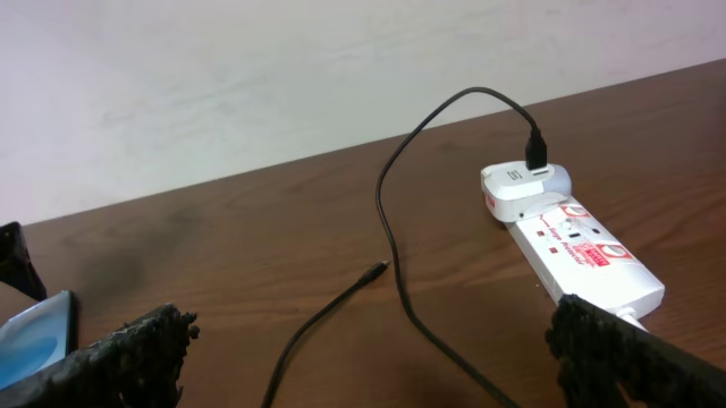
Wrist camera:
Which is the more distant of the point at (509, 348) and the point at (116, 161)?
the point at (116, 161)
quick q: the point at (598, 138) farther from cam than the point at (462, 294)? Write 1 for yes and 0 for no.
1
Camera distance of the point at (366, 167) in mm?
545 mm
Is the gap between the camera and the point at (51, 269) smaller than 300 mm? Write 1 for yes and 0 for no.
0
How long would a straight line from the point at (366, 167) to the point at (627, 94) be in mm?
400 mm
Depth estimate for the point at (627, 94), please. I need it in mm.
537 mm
